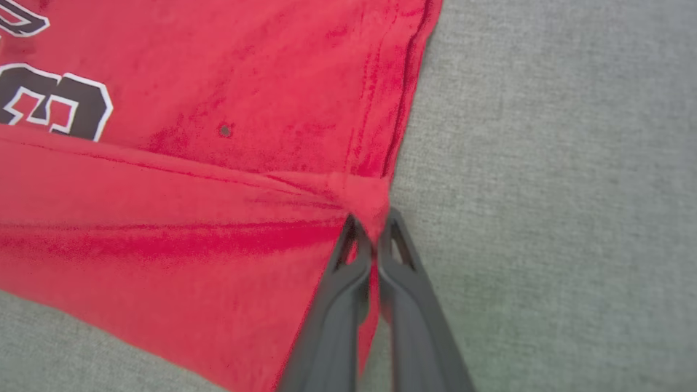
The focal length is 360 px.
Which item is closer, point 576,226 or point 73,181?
point 576,226

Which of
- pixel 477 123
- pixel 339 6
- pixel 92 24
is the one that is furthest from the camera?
pixel 92 24

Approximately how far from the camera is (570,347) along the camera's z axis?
121 mm

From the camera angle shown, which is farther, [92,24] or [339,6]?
[92,24]

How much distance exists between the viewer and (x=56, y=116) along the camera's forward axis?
0.187 metres

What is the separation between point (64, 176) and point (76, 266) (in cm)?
4.2

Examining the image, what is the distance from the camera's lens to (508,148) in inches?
5.63

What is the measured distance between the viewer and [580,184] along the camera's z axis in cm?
13.4

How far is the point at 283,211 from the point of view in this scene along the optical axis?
0.144m

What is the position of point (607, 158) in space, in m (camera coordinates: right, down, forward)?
(0.103, -0.015, 0.135)

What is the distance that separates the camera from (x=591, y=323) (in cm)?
12.1

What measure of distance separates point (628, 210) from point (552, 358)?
6.3cm

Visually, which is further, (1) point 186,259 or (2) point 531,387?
(1) point 186,259

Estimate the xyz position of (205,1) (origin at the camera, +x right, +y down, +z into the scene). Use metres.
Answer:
(-0.078, -0.106, 0.197)

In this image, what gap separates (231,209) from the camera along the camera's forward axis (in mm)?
149

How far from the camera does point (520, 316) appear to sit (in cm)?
12.6

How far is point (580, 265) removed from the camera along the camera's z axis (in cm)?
12.7

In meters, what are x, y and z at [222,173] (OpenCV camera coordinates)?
(-0.053, -0.010, 0.155)

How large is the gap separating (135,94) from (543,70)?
0.641 ft

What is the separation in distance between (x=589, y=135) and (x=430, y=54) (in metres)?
0.077

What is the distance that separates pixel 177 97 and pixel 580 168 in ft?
0.603

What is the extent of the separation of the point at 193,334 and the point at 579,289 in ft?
0.491

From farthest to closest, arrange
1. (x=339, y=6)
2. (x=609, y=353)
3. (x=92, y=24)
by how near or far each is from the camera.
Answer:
1. (x=92, y=24)
2. (x=339, y=6)
3. (x=609, y=353)
